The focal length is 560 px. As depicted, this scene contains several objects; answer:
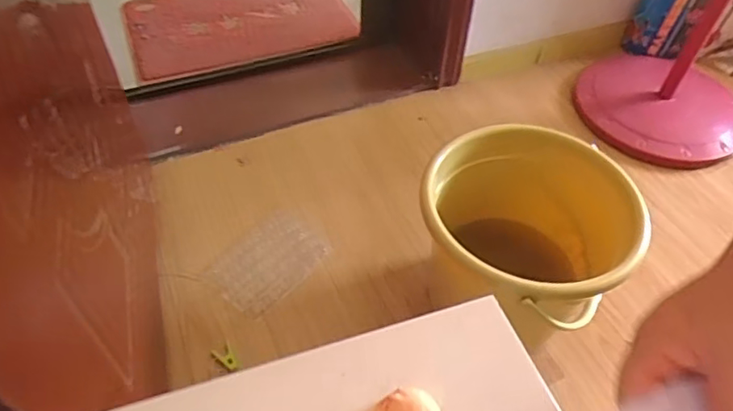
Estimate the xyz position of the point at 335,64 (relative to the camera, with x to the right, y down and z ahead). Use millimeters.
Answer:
(-87, -397, 1567)

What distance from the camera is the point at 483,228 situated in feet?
3.673

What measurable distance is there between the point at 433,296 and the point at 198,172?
56.8cm

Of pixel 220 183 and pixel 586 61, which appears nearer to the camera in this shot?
pixel 220 183

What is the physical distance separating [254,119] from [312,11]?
0.416 metres

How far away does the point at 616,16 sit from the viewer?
1.666m

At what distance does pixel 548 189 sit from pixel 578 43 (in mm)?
771

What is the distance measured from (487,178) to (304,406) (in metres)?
0.678

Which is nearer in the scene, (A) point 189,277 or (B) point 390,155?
(A) point 189,277

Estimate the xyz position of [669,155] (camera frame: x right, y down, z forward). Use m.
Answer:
(0.734, -0.120, 1.348)

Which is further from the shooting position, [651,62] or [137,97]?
[651,62]

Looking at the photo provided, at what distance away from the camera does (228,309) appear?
1029mm

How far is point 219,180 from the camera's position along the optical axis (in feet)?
3.964

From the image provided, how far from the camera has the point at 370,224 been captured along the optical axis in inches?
47.13

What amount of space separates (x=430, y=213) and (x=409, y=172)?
38.6 cm

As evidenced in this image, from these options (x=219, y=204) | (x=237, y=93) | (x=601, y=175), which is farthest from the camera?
(x=237, y=93)

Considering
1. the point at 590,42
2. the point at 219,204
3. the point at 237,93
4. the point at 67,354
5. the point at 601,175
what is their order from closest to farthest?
1. the point at 67,354
2. the point at 601,175
3. the point at 219,204
4. the point at 237,93
5. the point at 590,42

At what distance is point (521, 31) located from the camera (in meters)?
1.590

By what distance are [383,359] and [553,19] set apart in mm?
1398

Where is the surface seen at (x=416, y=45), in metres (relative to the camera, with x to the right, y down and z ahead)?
(0.153, -0.495, 1.718)

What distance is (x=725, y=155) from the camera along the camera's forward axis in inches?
53.61

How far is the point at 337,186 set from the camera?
125.3 cm

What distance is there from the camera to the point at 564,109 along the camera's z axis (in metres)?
1.568
